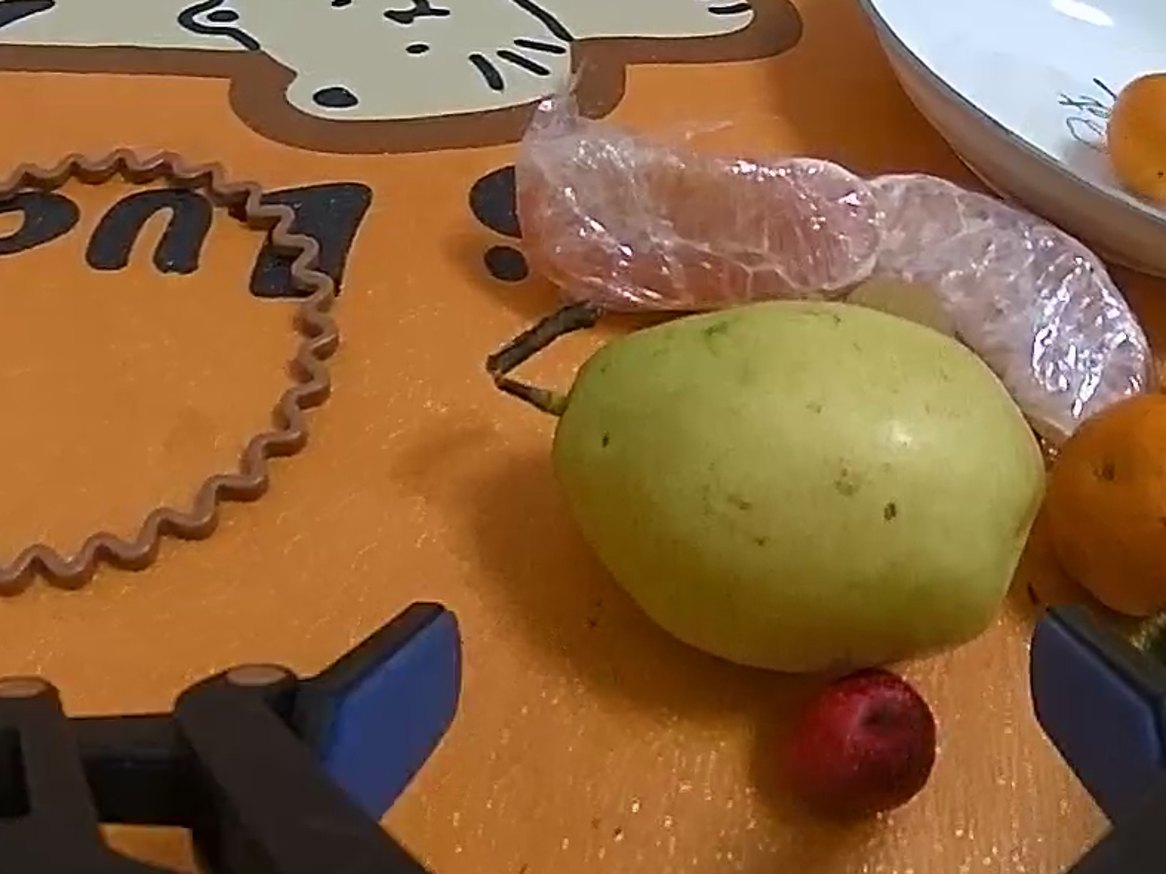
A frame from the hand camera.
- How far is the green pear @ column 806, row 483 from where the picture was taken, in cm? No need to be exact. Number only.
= 16
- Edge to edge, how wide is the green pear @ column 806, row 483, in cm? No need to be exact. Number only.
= 7
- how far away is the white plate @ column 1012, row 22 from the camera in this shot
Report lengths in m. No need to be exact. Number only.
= 0.37
